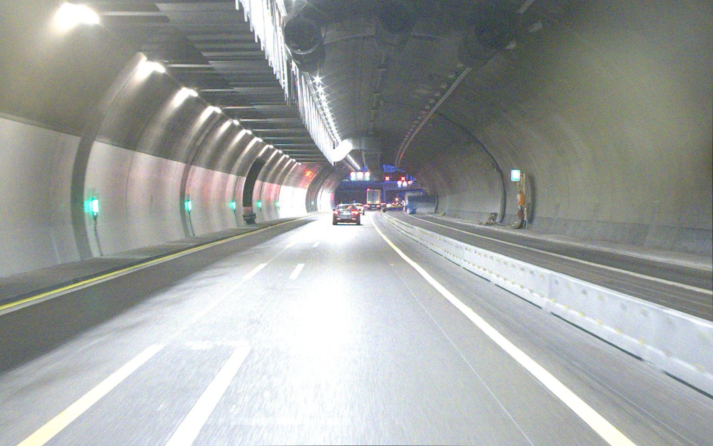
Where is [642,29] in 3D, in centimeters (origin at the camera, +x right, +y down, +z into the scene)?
(768, -500, 3385)

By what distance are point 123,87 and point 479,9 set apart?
604 inches

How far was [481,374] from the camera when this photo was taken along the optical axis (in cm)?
1154

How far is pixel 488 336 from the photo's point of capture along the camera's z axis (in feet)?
48.2

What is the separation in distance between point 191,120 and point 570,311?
95.6ft

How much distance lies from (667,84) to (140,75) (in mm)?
15008

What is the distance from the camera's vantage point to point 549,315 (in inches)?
691

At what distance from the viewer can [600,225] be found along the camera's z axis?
52.6 metres

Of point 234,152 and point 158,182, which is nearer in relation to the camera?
point 158,182

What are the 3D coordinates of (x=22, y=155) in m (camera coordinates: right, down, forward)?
(-6.53, -1.23, 25.03)

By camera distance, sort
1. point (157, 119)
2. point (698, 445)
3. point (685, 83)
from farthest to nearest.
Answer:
point (157, 119), point (685, 83), point (698, 445)

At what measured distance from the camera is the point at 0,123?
2298 cm

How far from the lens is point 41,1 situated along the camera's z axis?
21120 millimetres

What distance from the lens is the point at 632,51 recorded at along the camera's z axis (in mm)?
36718

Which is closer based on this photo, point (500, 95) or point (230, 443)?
point (230, 443)

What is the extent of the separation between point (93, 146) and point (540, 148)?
38.3 meters

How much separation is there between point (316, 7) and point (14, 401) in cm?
3152

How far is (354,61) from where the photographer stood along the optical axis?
58.3 metres

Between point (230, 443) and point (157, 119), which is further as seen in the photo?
point (157, 119)

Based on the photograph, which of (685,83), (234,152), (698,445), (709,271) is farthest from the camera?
(234,152)

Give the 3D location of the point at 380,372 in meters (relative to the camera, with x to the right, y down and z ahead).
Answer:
(0.24, 1.39, 11.60)

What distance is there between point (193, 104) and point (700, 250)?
16827 millimetres

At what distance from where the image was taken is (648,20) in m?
32.6
